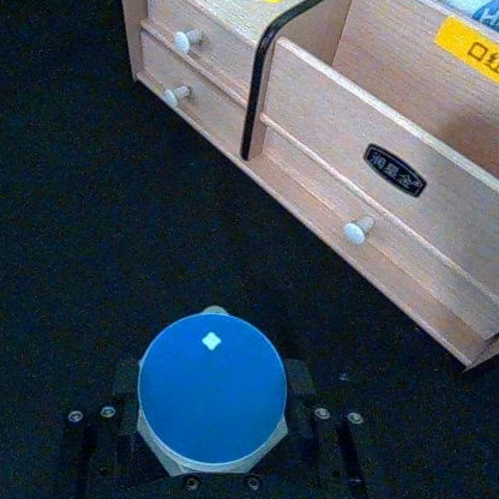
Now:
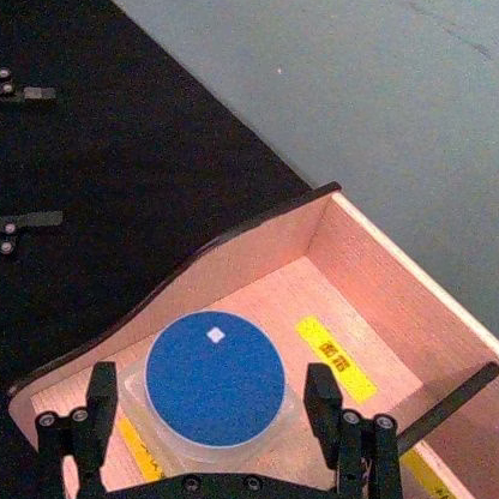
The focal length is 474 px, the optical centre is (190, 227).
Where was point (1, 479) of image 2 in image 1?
[106, 96]
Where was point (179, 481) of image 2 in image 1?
on the gripper
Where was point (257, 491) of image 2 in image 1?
on the gripper
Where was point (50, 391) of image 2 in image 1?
out of view
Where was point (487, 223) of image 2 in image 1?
out of view
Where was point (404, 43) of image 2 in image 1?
out of view
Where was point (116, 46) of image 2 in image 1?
out of view
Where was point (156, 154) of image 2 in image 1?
out of view
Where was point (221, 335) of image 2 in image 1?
moved
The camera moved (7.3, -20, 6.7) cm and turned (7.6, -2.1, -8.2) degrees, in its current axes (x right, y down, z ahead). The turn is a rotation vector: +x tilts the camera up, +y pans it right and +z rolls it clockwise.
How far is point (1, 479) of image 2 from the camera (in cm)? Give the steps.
Match in image 1: (106, 96)
Lens distortion: small
Corrected for the turn = (106, 96) rotated by (-7.6, 2.1, 8.2) degrees = (140, 153)
Shift in y = 153 - 479 = -326 px
Pixels from centre = 153 - 227 = -74 px
Depth = (focal length * move down - pixels from centre * move ahead) / shift = (474 * (-20) - (-74) * 6.7) / (-326) = (-9480 - (-495.8)) / (-326) = -8984.2 / (-326) = 27.6 cm
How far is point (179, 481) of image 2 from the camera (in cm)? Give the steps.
Match in image 1: it moves with the camera, so can't triangulate
Depth ≈ 10.4 cm
